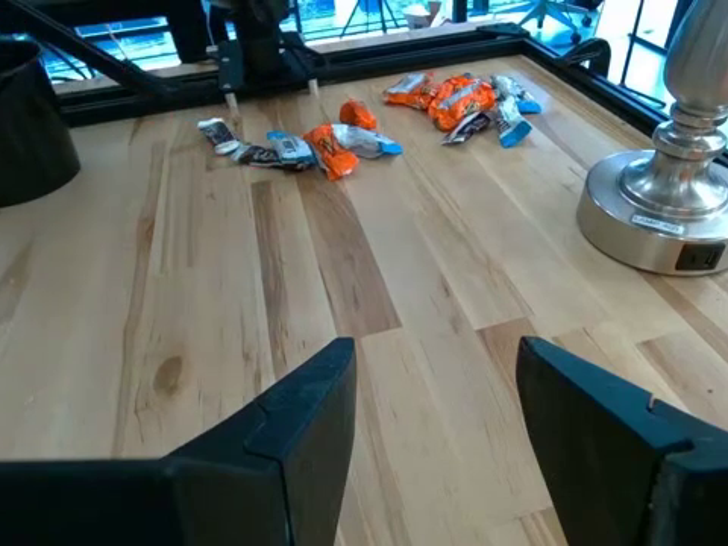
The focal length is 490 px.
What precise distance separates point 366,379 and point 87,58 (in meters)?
0.536

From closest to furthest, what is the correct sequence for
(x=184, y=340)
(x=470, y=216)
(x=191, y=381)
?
(x=191, y=381)
(x=184, y=340)
(x=470, y=216)

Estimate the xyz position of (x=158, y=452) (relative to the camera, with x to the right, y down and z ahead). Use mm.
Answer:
(-114, 100, 280)

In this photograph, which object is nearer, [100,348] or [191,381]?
[191,381]

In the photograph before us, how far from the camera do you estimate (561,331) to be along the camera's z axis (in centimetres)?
31.4

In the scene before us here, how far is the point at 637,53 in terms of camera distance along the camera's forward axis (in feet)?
9.572

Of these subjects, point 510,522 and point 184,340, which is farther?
point 184,340

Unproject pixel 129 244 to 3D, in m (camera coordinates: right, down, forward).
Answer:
(-0.200, -0.024, 0.434)

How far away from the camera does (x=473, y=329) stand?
1.060 feet

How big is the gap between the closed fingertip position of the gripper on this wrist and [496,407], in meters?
0.189

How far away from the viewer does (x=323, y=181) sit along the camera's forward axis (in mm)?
483

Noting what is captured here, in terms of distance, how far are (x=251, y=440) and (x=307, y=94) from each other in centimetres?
64.5

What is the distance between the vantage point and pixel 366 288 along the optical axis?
1.189 feet

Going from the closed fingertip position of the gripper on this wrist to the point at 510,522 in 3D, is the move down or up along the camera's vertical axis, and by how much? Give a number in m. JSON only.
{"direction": "down", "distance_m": 0.102}

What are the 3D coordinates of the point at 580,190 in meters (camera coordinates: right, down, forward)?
(0.197, -0.075, 0.433)

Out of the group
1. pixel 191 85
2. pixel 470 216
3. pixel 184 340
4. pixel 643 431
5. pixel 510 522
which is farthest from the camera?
pixel 191 85

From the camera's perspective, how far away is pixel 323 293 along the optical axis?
14.34 inches

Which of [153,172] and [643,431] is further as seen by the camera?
[153,172]

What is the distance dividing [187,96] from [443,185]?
383 millimetres

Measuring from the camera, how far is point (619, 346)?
300mm

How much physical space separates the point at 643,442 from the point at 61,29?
0.706m

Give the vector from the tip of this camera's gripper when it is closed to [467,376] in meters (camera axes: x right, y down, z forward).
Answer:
(0.046, 0.045, 0.188)

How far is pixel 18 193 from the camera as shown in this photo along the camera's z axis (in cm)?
49.7

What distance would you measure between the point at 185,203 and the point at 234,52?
1.055ft

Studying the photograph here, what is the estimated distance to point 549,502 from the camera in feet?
0.771

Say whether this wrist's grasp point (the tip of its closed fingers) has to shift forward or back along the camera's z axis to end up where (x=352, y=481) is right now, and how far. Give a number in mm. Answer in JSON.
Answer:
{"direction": "forward", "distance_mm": 147}

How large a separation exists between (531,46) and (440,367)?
0.575 metres
